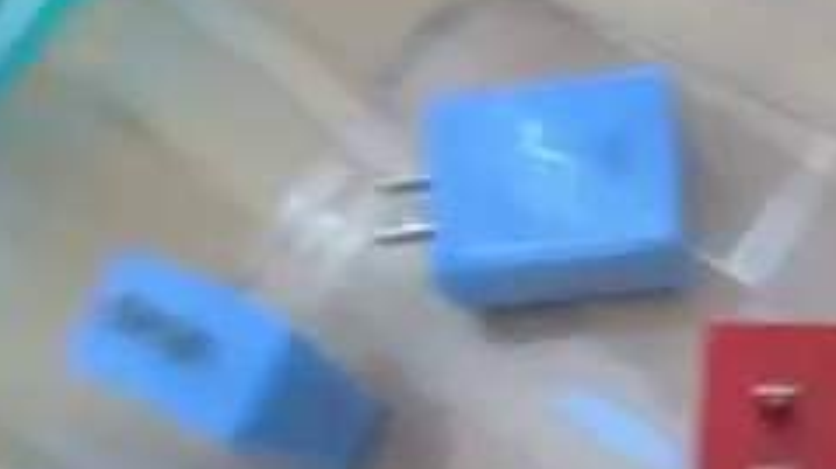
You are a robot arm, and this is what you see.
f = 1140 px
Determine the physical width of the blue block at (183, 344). 2.8 cm or so.
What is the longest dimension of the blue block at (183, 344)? Around 7.1 cm long.
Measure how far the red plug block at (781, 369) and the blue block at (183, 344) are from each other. I'd say 11.6 cm.
